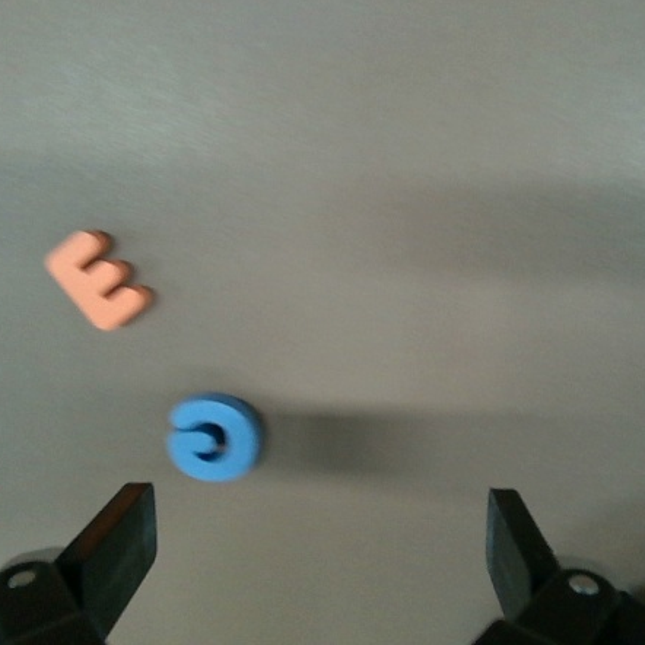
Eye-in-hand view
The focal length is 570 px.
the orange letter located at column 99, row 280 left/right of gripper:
left
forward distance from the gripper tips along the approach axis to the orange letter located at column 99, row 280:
33mm
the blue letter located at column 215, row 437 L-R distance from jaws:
left: 41mm
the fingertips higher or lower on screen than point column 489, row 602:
higher
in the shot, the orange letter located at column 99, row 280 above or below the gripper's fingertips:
above
